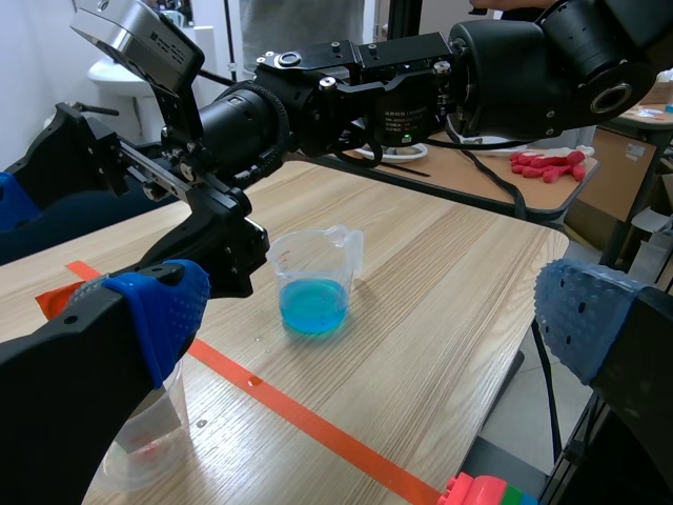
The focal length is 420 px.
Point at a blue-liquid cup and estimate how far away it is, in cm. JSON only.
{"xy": [309, 305], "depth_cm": 42.2}
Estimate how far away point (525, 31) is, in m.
0.260
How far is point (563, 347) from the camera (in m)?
0.101
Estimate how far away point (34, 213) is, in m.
0.268
